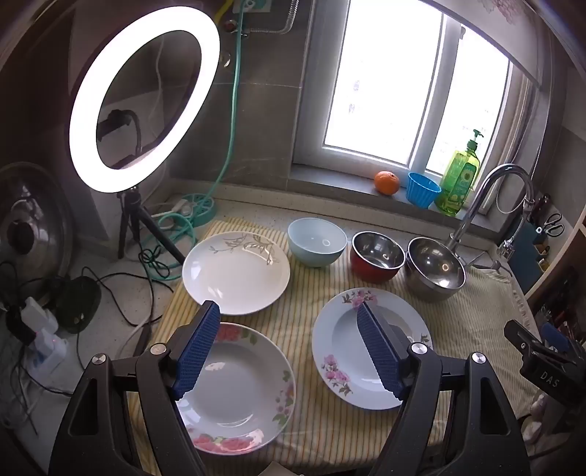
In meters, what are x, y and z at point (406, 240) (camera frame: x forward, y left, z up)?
(0.585, -0.336, 0.007)

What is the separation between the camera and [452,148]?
572 mm

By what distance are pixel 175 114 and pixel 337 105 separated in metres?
0.459

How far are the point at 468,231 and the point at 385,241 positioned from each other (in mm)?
438

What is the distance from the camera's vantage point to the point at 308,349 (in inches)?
11.88

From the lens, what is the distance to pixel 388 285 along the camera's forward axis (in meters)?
0.401

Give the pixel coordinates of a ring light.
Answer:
(143, 106)

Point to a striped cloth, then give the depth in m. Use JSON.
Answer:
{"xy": [304, 330], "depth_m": 0.325}

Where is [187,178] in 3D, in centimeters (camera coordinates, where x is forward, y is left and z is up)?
(59.8, 30.0, 18.9)

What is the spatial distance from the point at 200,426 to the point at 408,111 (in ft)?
2.769

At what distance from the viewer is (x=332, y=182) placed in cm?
59.1

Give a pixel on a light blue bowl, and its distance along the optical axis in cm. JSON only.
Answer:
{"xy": [317, 242], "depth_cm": 43.5}

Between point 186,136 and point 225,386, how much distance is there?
57.8 centimetres

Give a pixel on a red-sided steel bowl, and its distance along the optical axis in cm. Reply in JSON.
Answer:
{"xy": [377, 256], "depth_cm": 43.8}

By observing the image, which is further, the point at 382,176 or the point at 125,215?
the point at 382,176

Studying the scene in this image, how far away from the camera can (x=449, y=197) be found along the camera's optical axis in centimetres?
54.9

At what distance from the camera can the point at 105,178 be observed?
0.653 ft

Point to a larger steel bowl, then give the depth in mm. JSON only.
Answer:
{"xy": [434, 269], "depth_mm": 405}

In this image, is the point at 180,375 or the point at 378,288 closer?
the point at 180,375

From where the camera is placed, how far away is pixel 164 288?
1.232 ft

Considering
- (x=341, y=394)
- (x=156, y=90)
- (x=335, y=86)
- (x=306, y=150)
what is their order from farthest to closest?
(x=306, y=150) → (x=335, y=86) → (x=156, y=90) → (x=341, y=394)

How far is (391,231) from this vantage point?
0.605 metres
